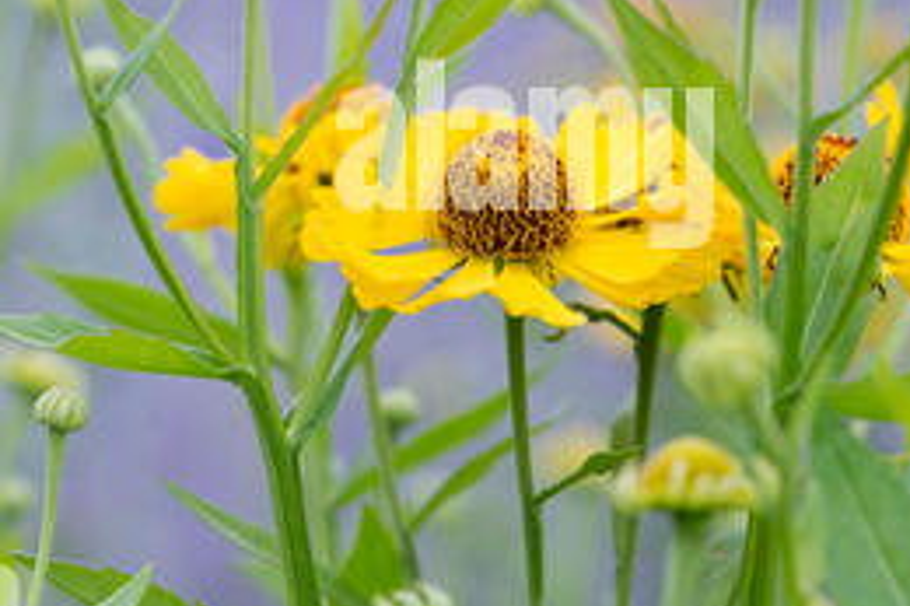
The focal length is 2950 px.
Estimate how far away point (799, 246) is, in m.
0.40
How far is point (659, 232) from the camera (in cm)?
43.5
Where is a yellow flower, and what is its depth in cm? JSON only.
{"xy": [523, 215], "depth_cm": 45.4}
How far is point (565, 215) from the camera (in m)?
0.46
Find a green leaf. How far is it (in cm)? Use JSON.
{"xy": [883, 558], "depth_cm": 38.0}
